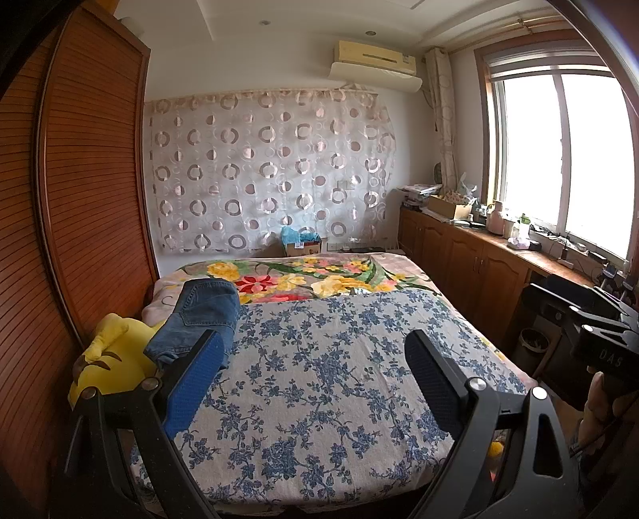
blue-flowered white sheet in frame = yes
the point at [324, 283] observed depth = 4 feet
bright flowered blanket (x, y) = [304, 279]
